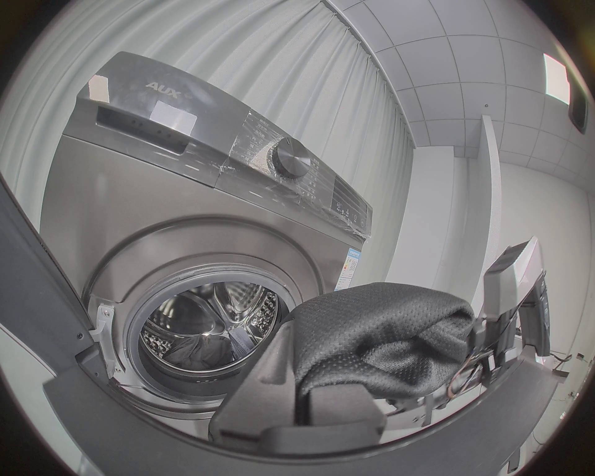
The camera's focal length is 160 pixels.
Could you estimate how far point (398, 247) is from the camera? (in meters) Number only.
2.21
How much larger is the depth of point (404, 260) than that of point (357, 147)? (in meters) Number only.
0.90
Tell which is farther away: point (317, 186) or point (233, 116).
point (317, 186)
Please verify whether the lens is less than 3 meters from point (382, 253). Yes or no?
yes
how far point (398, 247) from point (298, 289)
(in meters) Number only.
2.44
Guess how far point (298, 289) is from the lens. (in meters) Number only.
0.31
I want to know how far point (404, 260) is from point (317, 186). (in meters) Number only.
2.44
